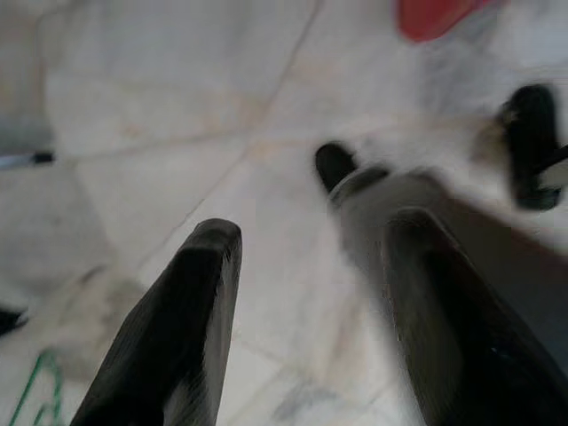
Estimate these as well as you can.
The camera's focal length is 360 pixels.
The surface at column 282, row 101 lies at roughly 23.3 inches from the camera.
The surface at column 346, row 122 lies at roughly 23.3 inches from the camera.
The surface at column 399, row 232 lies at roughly 3.6 inches from the camera.
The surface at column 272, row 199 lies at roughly 24.6 inches from the camera.
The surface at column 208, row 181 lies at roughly 24.6 inches from the camera.
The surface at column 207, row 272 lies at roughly 2.7 inches from the camera.
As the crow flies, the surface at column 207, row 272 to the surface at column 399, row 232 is 2.0 inches.
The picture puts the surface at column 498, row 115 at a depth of 22.6 inches.
